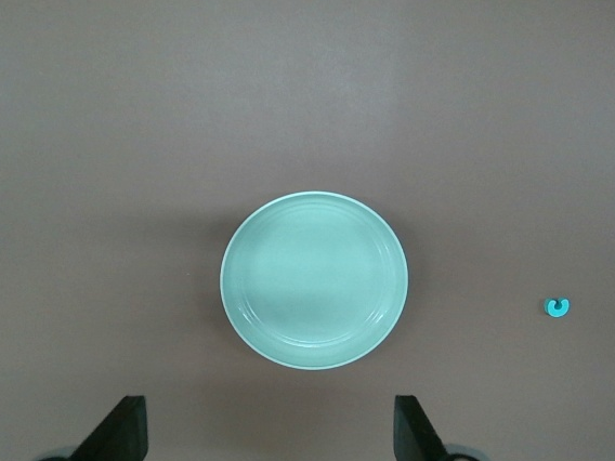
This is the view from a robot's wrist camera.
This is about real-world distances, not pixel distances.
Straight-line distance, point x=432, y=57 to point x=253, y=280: 0.29 metres.
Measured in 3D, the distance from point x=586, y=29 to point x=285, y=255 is 0.38 metres.
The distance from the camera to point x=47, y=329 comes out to 0.47 metres.
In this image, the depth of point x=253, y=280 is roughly 0.46 metres.
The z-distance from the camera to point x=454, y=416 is 0.51 metres.
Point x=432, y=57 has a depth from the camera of 0.43 metres.
